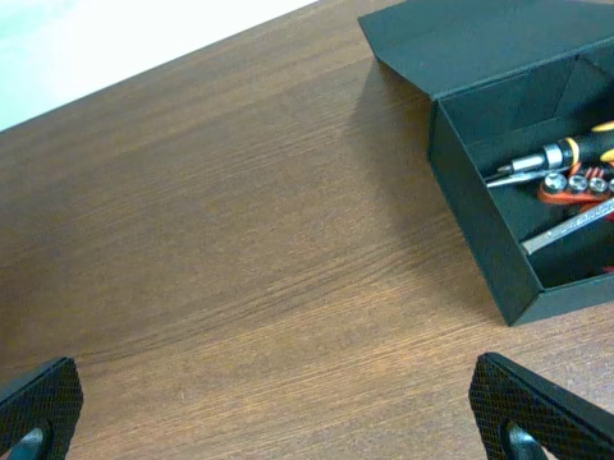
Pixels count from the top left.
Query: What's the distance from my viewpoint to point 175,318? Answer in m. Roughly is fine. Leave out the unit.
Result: 0.39
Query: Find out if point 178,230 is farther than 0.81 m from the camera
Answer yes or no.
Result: No.
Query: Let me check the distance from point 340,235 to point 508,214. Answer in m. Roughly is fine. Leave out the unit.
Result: 0.15
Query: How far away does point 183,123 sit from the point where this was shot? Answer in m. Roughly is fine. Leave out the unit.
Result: 0.52
